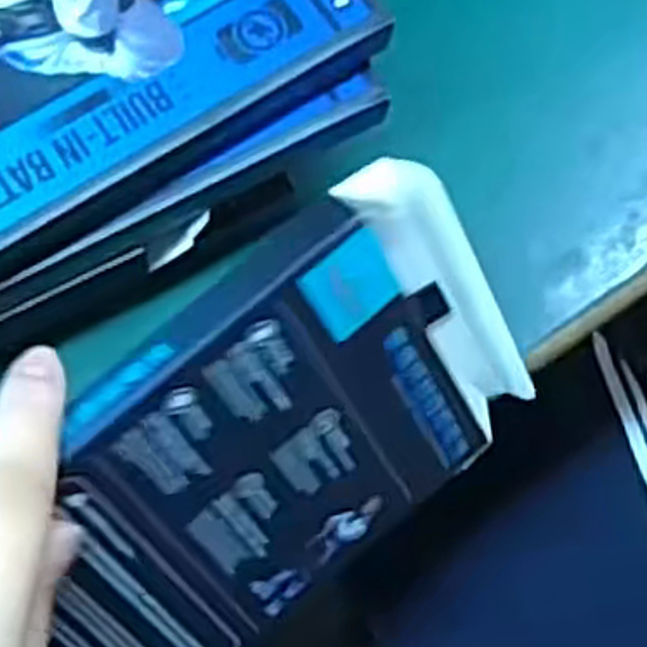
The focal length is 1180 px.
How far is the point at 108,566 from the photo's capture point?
29.0 centimetres

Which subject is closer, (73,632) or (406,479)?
(73,632)

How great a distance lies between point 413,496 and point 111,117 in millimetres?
134

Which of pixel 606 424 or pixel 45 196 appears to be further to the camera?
pixel 606 424

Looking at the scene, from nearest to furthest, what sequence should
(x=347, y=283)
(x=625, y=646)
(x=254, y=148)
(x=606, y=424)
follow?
(x=347, y=283)
(x=254, y=148)
(x=625, y=646)
(x=606, y=424)

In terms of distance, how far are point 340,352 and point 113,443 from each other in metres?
0.061

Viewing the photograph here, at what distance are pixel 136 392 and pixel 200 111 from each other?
81 mm

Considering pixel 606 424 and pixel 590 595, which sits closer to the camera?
pixel 590 595

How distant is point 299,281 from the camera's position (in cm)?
28.0

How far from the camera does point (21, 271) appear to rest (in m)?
0.306

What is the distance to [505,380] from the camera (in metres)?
0.346

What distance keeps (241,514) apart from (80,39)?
13.2cm

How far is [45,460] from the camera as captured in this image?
0.258 metres

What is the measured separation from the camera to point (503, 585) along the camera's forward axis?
1.653ft

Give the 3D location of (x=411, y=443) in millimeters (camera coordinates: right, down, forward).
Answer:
(24, 33, 326)

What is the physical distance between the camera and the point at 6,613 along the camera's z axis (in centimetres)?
24.0

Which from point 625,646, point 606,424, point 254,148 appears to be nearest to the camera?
point 254,148

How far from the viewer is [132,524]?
28.7 centimetres

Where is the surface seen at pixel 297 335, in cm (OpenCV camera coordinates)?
(-0.6, 0.3, 28.4)

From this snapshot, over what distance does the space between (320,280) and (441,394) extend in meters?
0.059

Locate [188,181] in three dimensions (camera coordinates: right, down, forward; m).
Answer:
(-0.037, -0.039, 0.320)

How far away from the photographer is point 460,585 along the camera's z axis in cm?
51.4
